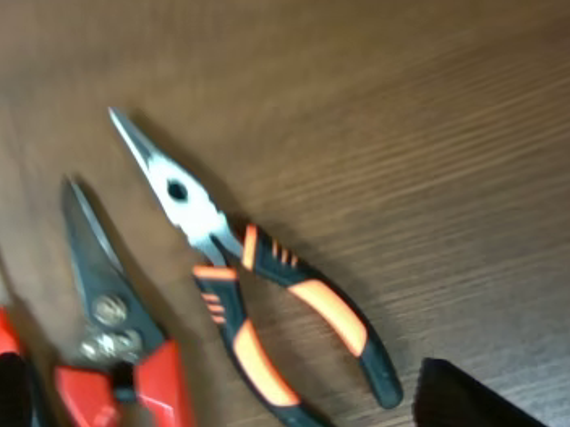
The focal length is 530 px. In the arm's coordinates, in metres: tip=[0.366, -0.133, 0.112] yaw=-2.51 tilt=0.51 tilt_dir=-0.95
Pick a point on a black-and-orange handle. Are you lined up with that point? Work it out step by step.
Black-and-orange handle: at (267, 257)
Going straight down, the gripper lands at: (221, 300)
Gap right in the image ~ 0.018 m
Gap up in the image ~ 0.016 m
Image right, in the arm's axes = (cos(yaw), sin(yaw)) = (cos(-2.51), sin(-2.51)) = (-0.807, -0.590)
Image up, in the arm's axes = (-sin(yaw), cos(yaw)) = (0.590, -0.807)
Move = gap right * image right + gap up * image up = 0.018 * (-0.807, -0.590) + 0.016 * (0.590, -0.807) = (-0.005, -0.024) m
Goal = tip + move = (0.366, -0.133) + (-0.005, -0.024) = (0.361, -0.157) m
Distance to move = sqrt((-0.005)**2 + (-0.024)**2) = 0.025 m
Lined up (within 0.02 m)? 0.025 >= 0.02, so no
